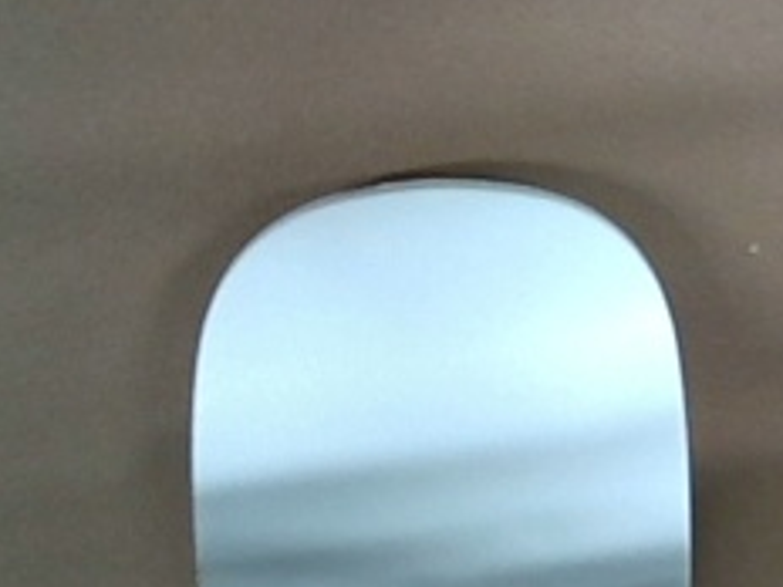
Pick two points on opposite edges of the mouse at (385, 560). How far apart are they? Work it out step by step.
Real size ≈ 5.9 cm
Endpoints: (197, 560), (690, 560)
Size in pixels = 690 - 197 = 493 px
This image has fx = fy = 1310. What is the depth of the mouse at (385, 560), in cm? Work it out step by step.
Depth = focal length · real size / size in pixels = 1310 · 5.9 / 493 = 15.7 cm
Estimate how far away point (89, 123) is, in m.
0.15
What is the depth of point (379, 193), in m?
0.15
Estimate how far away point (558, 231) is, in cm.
15.5
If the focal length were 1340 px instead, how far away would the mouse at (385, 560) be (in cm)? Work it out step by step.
Depth = focal length · real size / size in pixels = 1340 · 5.9 / 493 = 16.0 cm
